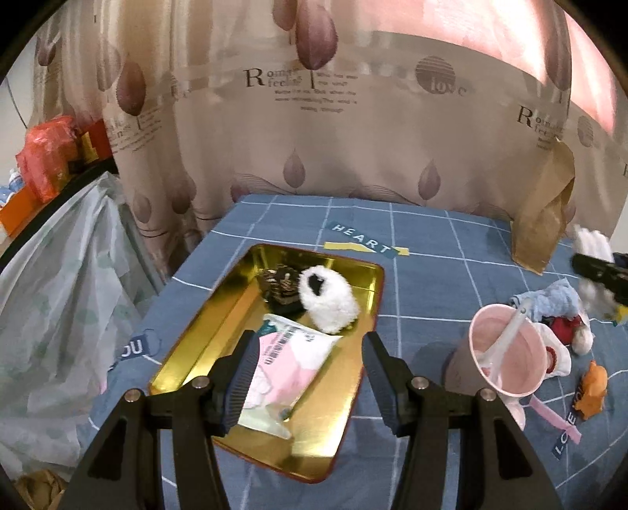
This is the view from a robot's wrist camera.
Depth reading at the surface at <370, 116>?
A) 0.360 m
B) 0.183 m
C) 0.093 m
A)
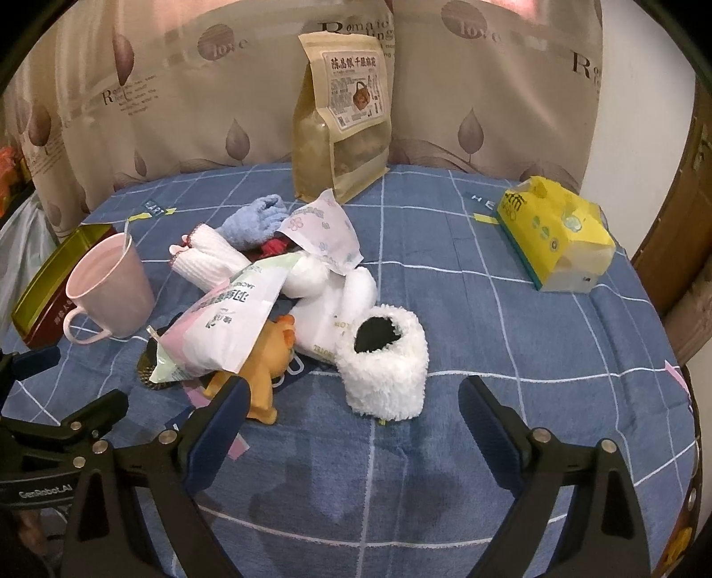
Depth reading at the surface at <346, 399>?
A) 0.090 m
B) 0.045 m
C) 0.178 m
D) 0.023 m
C)
